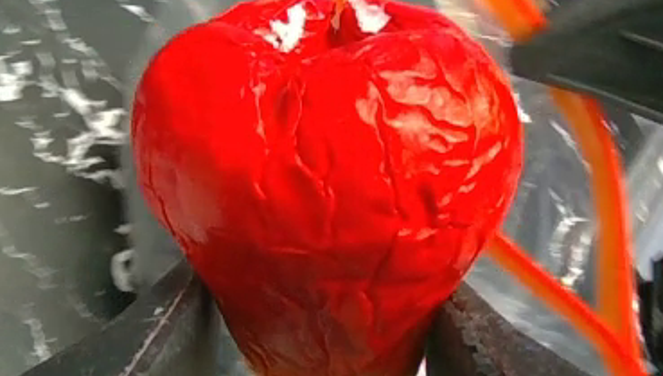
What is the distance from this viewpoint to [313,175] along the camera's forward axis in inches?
3.86

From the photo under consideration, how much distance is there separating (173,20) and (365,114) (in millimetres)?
363

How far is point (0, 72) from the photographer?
376mm

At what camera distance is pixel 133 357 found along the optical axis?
0.094 m

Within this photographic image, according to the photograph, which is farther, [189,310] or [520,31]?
[520,31]

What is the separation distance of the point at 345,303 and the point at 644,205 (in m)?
0.705

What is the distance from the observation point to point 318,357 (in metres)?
0.121

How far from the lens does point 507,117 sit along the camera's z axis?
108 millimetres

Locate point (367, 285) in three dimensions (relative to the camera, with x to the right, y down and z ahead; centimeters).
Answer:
(0.5, 1.3, 10.7)

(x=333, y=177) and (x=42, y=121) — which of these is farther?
(x=42, y=121)

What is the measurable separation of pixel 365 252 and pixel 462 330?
0.017m

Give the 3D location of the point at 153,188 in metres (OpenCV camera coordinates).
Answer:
(-0.025, 0.000, 0.110)

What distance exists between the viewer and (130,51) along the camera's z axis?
42.6 cm

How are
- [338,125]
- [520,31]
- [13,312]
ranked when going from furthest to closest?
[13,312], [520,31], [338,125]

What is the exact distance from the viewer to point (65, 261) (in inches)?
14.86

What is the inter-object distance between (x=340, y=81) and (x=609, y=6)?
0.178 meters

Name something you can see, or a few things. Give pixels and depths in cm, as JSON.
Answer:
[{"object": "wrinkled red toy fruit", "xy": [324, 214], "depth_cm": 9.9}]

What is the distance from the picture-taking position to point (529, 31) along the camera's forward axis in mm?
260
